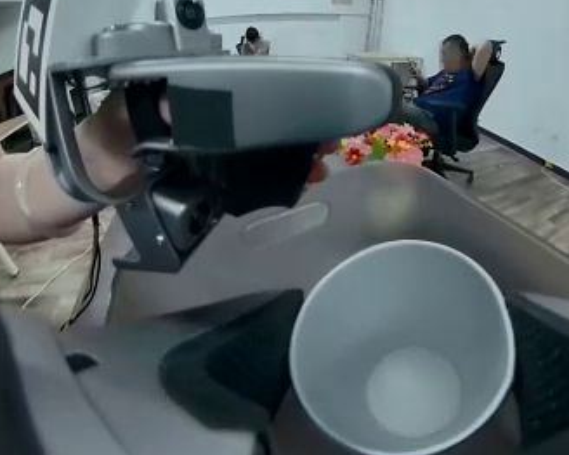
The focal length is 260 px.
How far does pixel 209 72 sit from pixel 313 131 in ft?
0.15

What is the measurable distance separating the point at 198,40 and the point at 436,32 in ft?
12.96

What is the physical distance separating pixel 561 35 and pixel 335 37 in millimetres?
4399

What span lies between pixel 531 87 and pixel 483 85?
1110mm

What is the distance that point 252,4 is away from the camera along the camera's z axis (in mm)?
4033

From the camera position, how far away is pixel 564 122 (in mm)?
1200

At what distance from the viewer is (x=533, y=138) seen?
62.36 inches

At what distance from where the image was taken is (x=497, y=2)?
1.38 m

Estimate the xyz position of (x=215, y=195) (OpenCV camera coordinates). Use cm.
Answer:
(-4.1, -1.8, 16.5)

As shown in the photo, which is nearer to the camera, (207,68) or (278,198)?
(207,68)

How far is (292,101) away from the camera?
85 mm

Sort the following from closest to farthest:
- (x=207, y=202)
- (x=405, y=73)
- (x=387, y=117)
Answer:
(x=387, y=117)
(x=207, y=202)
(x=405, y=73)

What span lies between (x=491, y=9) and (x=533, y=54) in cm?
79.2

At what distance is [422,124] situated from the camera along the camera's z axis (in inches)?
53.24

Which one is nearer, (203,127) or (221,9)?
(203,127)

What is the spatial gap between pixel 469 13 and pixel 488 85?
6.168ft

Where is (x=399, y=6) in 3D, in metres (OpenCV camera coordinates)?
(1.614, -3.725, 3.106)

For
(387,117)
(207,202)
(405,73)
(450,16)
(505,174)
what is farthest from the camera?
(405,73)

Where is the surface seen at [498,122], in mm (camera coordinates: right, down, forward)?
(2203, -1070, 1953)

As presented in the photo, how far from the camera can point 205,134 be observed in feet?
0.33

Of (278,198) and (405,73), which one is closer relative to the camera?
(278,198)

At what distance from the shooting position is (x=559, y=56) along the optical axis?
3.301 feet

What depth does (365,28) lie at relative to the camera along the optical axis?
4.26 meters
